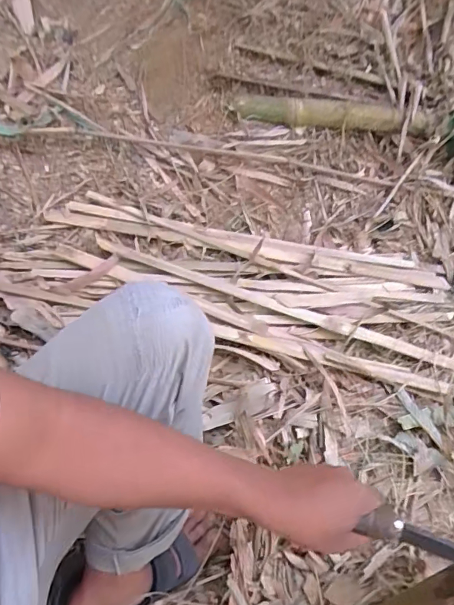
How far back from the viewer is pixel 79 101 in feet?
3.33

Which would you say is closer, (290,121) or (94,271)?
(94,271)

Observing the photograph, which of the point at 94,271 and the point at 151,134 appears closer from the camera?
the point at 94,271

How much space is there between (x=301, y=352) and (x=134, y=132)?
0.62 meters

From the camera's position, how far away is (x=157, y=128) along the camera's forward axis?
1036mm

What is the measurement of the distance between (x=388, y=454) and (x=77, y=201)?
30.23 inches

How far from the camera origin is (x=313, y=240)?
102.6 cm

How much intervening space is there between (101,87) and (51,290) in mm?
519

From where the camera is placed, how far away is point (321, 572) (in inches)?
27.20

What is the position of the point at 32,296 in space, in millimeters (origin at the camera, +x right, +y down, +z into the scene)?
(-345, -11, 781)

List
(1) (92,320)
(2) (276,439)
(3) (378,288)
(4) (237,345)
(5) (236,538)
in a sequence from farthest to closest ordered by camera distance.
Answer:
(3) (378,288) > (4) (237,345) > (2) (276,439) > (5) (236,538) > (1) (92,320)

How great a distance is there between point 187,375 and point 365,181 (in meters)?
0.85

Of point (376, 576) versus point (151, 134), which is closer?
point (376, 576)

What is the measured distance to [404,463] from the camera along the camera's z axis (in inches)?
31.44

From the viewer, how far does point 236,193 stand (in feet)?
3.34

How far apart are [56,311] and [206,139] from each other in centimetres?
52.7

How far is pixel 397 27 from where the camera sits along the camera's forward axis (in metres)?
1.09

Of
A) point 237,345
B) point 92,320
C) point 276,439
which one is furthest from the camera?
point 237,345

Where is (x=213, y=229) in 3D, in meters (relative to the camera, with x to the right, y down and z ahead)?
(-0.030, -0.159, 0.959)

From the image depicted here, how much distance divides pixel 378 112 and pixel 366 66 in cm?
11.2

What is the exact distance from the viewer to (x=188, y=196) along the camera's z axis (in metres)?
0.97

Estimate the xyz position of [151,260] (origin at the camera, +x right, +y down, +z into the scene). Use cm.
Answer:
(-15.2, -8.4, 87.9)

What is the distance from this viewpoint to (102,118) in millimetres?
1011
